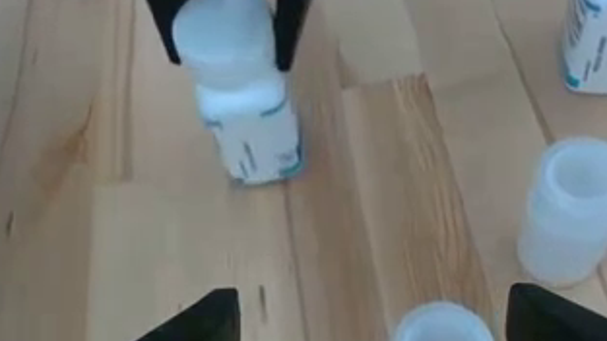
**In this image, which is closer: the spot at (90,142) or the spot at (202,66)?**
the spot at (202,66)

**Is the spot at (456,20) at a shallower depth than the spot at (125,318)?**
no

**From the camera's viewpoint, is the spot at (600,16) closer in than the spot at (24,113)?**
yes

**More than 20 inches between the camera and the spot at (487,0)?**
no

